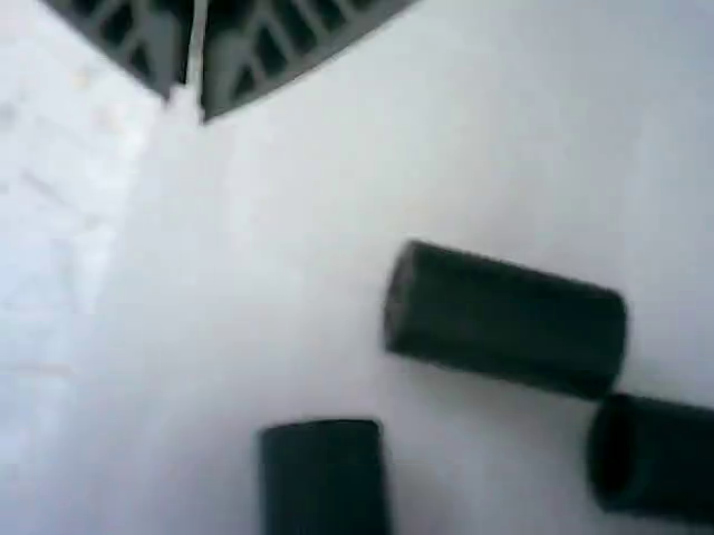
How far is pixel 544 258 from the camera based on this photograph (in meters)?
0.184

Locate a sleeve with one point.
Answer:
(508, 318)
